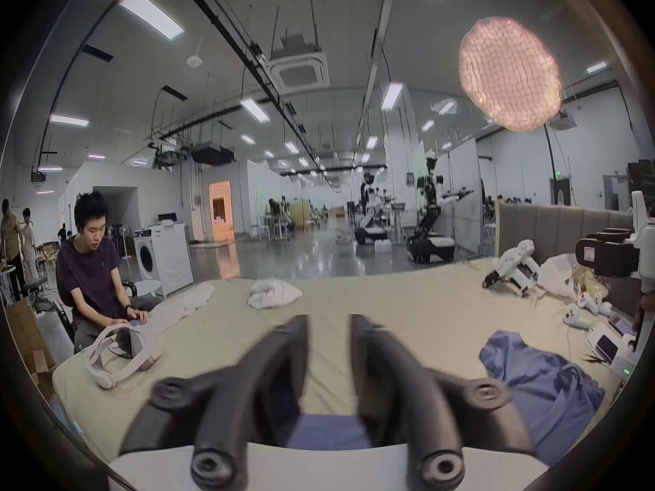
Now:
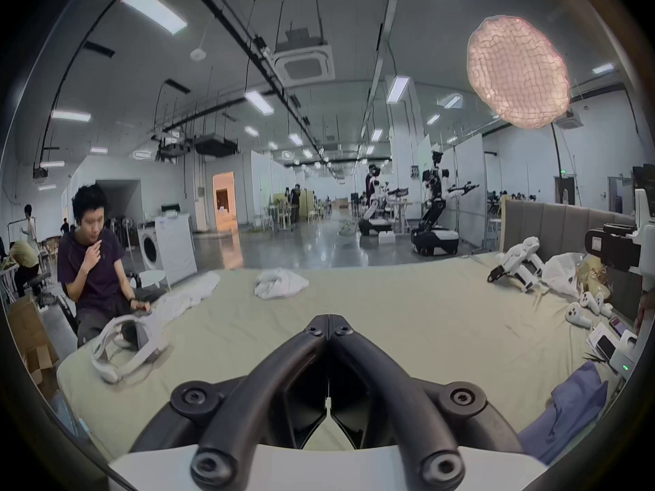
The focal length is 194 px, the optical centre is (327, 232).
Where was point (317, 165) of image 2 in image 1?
[313, 174]
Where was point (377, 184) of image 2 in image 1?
[371, 192]
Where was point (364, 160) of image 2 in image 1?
[360, 168]
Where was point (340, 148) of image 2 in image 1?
[336, 156]
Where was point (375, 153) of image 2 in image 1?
[370, 161]
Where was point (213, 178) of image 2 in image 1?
[209, 187]
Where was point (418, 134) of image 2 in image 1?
[412, 141]
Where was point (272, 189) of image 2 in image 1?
[268, 198]
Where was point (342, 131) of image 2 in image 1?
[337, 139]
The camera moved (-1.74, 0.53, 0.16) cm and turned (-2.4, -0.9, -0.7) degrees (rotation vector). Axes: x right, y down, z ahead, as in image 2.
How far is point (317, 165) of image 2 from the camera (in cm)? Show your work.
In image 1: (313, 174)
Lens distortion: small
With the camera's turn undone = (313, 174) rotated by (2.4, 0.9, 0.7) degrees = (317, 165)
Shift in x = 317 − 317 = 0 px, too small to triangulate
Depth by eye ≈ 731.8 cm
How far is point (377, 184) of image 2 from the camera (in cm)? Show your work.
In image 1: (371, 192)
Lens distortion: small
With the camera's turn undone = (371, 192) rotated by (2.4, 0.9, 0.7) degrees = (375, 184)
Shift in x = 375 − 377 = -2 px, too small to triangulate
Depth by eye ≈ 401.0 cm
